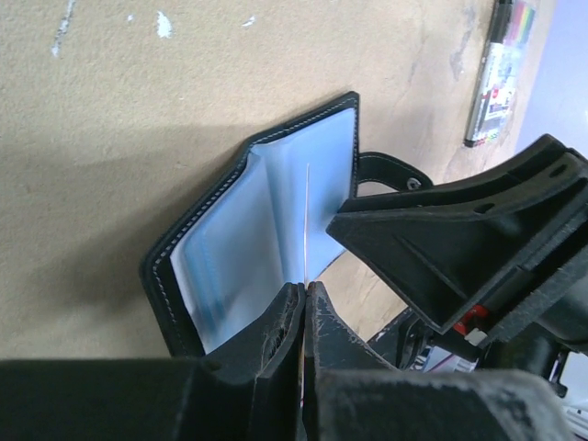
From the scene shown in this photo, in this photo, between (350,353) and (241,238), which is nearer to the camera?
(350,353)

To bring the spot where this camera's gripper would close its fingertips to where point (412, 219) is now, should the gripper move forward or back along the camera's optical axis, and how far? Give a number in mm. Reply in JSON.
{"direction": "forward", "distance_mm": 42}

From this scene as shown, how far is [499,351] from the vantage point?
40.2 centimetres

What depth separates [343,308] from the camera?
297 millimetres

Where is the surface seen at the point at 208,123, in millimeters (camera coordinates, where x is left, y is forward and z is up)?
(32, 153, 37)

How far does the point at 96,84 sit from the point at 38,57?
0.01m

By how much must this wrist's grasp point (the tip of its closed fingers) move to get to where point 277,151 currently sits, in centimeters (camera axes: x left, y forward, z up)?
(1.2, 2.5, 5.6)

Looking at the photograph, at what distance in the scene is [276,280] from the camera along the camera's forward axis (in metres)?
0.19

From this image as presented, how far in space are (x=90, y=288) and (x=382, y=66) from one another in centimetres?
19.3

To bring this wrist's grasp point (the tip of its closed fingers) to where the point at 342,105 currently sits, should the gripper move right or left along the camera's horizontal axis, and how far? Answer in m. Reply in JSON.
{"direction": "right", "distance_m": 0.021}

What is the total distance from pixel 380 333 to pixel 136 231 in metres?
0.29

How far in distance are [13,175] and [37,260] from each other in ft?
0.09

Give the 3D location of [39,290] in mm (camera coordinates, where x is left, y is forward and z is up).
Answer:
(77, 126, -21)

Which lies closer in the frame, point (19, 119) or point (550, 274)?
point (19, 119)

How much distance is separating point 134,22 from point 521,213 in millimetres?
164

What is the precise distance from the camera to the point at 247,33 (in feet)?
0.51

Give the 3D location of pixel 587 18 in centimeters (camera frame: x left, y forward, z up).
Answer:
(-42.5, 53.5, 29.2)

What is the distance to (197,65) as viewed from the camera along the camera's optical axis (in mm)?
142

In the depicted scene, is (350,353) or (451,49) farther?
(451,49)

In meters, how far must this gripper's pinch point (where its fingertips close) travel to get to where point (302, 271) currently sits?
0.06

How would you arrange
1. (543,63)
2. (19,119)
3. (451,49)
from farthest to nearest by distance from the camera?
(543,63) → (451,49) → (19,119)

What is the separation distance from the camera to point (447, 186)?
0.21m

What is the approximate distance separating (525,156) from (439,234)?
6.5cm

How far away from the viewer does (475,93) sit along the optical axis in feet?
1.24

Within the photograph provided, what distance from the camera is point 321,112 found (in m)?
0.20

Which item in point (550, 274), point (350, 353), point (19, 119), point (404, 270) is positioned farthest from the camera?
point (404, 270)

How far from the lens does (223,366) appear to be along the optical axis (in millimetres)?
73
